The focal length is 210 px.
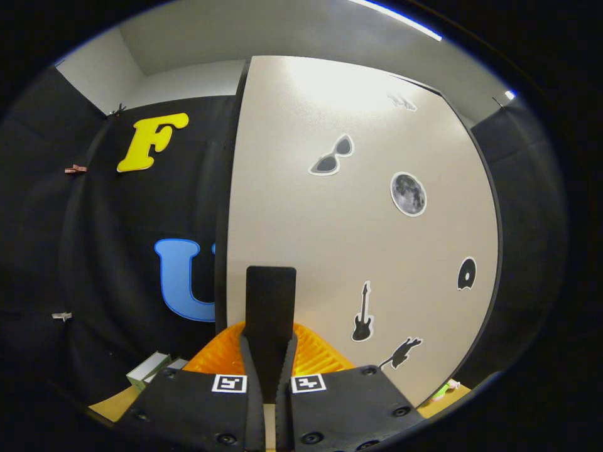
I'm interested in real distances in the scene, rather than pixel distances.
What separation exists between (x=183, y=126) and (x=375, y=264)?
31.84 inches

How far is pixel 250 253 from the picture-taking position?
0.14 metres

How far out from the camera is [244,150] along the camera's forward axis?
15.4 cm

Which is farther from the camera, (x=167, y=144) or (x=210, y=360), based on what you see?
(x=167, y=144)

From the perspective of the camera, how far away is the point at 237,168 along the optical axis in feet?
0.49

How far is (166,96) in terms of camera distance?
64.7 centimetres

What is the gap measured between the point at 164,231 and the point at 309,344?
61.7 centimetres

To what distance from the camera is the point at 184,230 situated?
54.3cm

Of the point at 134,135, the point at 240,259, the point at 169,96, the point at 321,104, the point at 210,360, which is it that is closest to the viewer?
the point at 210,360

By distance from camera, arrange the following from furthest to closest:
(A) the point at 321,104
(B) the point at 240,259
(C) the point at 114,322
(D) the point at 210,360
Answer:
1. (C) the point at 114,322
2. (A) the point at 321,104
3. (B) the point at 240,259
4. (D) the point at 210,360

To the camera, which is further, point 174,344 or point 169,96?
point 169,96

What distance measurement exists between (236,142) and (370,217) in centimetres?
13.5

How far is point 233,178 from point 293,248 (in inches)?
3.07

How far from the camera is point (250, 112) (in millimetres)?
162

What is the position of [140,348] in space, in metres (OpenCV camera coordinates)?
(-0.528, 0.489, 0.392)

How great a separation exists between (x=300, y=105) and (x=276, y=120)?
3.7cm

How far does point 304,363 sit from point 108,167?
3.044ft

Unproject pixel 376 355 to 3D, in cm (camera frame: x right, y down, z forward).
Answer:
(7.5, 13.0, 13.9)

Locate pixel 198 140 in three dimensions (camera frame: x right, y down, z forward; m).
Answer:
(-0.352, -0.354, 0.588)

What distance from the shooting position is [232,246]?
0.14m

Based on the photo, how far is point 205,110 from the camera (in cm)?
61.5

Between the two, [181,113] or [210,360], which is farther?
[181,113]

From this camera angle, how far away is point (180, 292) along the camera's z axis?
1.689 ft
